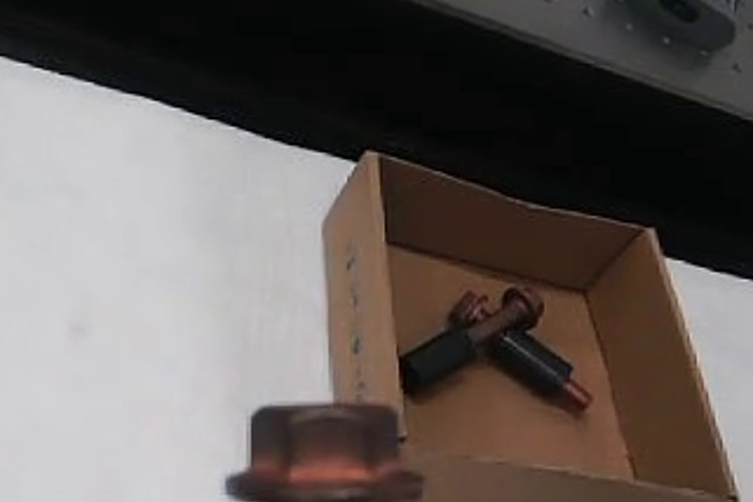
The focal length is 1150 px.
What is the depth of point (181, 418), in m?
0.431
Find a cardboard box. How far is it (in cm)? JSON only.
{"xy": [620, 313], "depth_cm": 53.1}
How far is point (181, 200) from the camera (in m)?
0.495
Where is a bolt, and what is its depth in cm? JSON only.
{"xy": [322, 465], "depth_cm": 10.9}
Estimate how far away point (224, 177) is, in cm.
51.3
